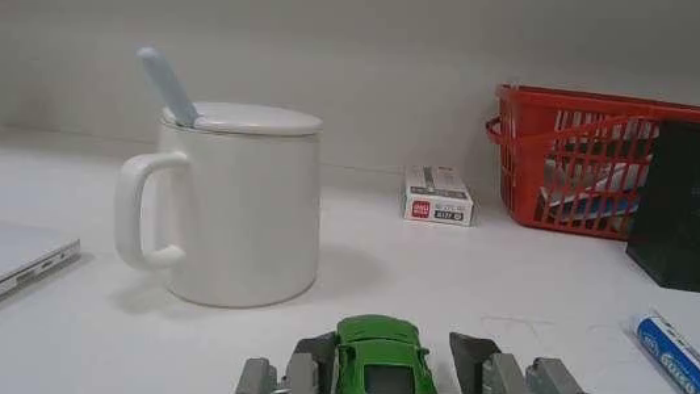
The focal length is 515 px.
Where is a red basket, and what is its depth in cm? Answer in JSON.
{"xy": [574, 164], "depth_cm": 42.1}
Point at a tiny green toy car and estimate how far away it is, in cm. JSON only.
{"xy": [381, 356], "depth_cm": 19.4}
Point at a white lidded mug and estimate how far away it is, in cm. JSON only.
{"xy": [234, 204], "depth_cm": 24.7}
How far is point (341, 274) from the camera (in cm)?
31.7
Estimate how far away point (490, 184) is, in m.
0.60
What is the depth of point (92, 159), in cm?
53.8
